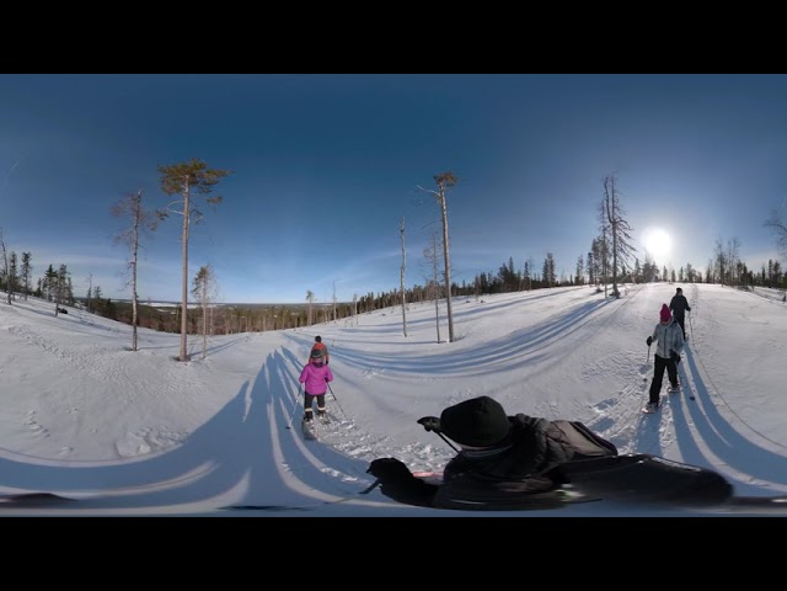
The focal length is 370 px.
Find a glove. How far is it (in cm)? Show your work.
Pixel: (389, 469)
Endpoints: (369, 467), (413, 477)
Span in the image = sqrt((413 - 369)^2 + (477 - 467)^2) = 45 px
Physical span: about 16.6 cm
Distance = focal length * physical span / span in the image = 370 * 16.6 / 45 = 136.5 cm
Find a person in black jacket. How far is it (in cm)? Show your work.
Pixel: (494, 458)
Endpoints: (367, 470), (608, 441)
Span in the image = sqrt((608 - 367)^2 + (470 - 441)^2) = 243 px
Physical span: about 85.5 cm
Distance = focal length * physical span / span in the image = 370 * 85.5 / 243 = 130.2 cm
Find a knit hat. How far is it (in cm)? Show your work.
Pixel: (476, 422)
Endpoints: (440, 422), (509, 422)
Span in the image = 509 - 440 = 69 px
Physical span: about 23.8 cm
Distance = focal length * physical span / span in the image = 370 * 23.8 / 69 = 127.6 cm
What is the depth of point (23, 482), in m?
1.385
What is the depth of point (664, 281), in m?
1.700
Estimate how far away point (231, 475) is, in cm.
135.6
